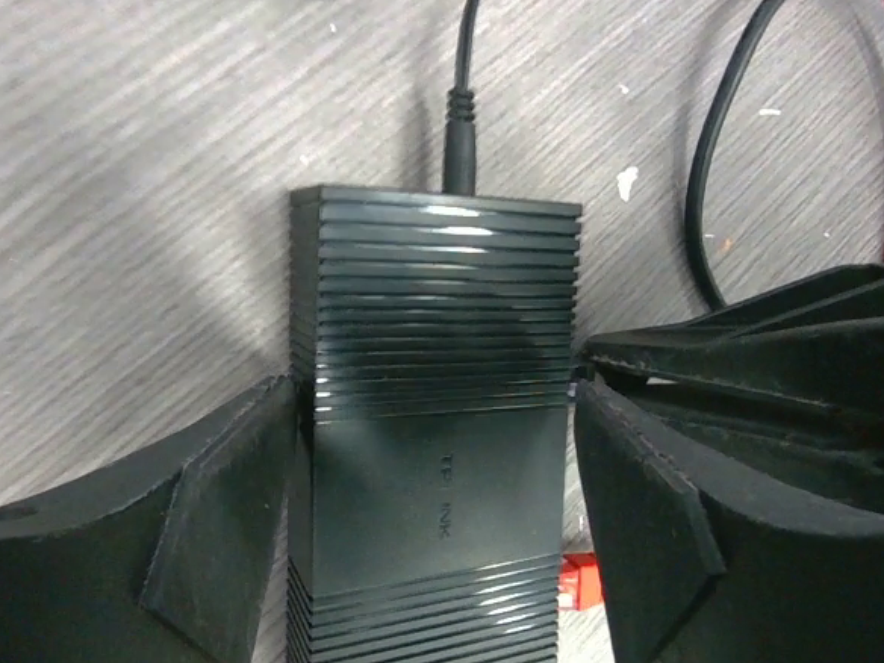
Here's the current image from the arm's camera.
The distance from the fingertips to the black box near (x=433, y=274) is 28 mm.
